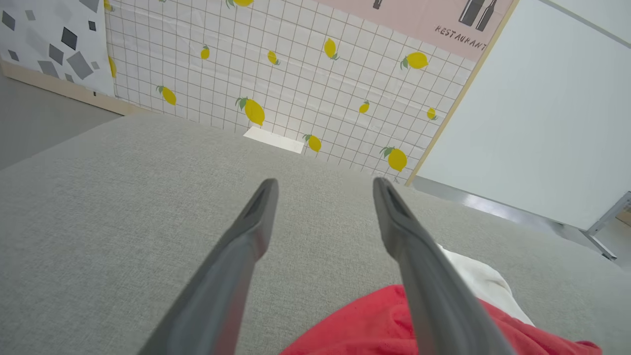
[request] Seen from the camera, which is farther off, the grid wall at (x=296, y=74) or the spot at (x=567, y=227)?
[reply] spot at (x=567, y=227)
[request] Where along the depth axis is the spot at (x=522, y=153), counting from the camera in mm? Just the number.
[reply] 1074
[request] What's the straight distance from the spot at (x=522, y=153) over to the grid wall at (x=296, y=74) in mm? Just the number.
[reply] 1083
